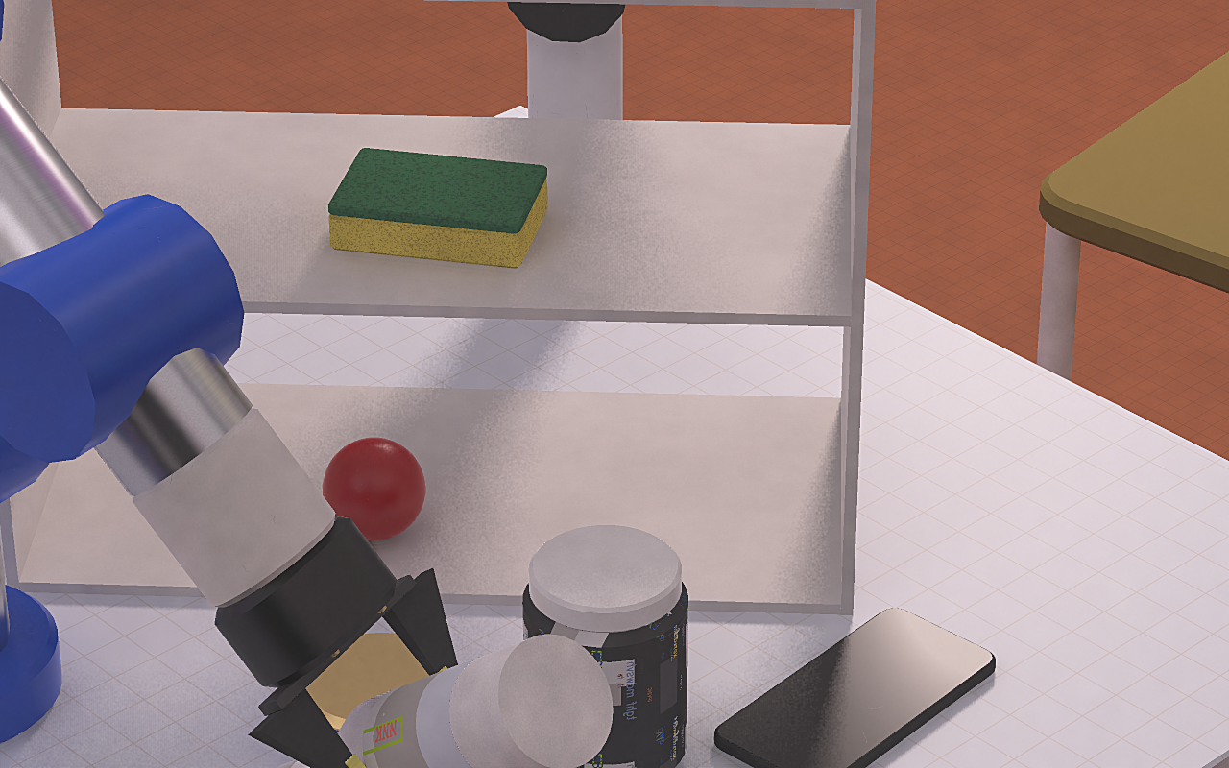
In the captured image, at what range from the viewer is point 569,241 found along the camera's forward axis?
1.929 m

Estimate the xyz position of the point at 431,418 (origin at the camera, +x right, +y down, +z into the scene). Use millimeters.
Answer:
(-106, 20, 2118)

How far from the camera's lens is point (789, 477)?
2063 mm

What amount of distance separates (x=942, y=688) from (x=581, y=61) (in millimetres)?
511

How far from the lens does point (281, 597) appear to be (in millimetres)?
1631

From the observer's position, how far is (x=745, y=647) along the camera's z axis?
6.350ft

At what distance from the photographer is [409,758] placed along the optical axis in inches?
64.33

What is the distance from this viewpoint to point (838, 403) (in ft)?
6.987

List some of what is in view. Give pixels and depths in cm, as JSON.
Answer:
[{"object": "jar", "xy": [624, 632], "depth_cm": 177.8}, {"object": "ball", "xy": [375, 487], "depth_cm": 197.5}]

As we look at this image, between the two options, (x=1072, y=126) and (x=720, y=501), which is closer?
(x=720, y=501)

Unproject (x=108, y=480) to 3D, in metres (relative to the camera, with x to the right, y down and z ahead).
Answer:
(-0.286, 0.055, 2.063)

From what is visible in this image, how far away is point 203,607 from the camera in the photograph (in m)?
1.969

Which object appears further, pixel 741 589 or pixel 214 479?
pixel 741 589

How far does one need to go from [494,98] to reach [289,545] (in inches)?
92.38

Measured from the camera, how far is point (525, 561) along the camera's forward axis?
1.993 meters

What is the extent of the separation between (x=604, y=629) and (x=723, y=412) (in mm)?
370

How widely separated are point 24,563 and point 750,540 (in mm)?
398

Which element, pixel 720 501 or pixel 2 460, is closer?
pixel 2 460
